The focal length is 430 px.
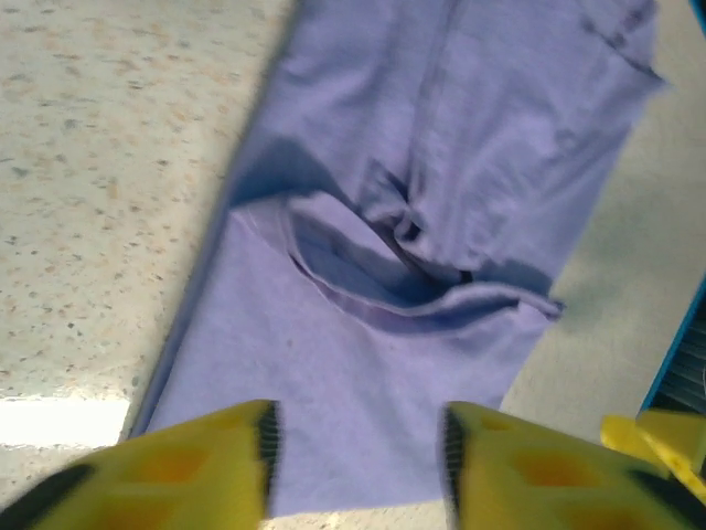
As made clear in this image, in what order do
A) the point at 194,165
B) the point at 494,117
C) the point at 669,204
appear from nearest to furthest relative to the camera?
1. the point at 194,165
2. the point at 494,117
3. the point at 669,204

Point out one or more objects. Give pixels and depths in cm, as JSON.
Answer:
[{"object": "rumpled ridge", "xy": [408, 265], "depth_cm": 26.4}]

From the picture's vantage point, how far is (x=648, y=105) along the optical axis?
0.391 metres

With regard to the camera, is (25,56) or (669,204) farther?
(669,204)

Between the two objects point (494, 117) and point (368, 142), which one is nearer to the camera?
point (368, 142)

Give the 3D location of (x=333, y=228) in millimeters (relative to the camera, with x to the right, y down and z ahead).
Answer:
(-10, -19, 226)

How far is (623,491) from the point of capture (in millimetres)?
57

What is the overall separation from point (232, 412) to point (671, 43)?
19.21 inches

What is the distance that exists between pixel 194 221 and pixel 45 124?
6.7 centimetres

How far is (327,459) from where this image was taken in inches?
11.24

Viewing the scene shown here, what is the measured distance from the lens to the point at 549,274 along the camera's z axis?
0.380 meters

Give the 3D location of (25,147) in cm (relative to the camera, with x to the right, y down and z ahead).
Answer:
(-12.3, -4.4, 16.0)

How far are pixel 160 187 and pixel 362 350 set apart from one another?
0.149 m

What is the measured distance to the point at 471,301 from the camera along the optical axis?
0.981 ft

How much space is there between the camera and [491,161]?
301mm

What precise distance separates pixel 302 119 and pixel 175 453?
17.9 centimetres

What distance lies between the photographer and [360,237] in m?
0.235

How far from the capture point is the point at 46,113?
0.160m
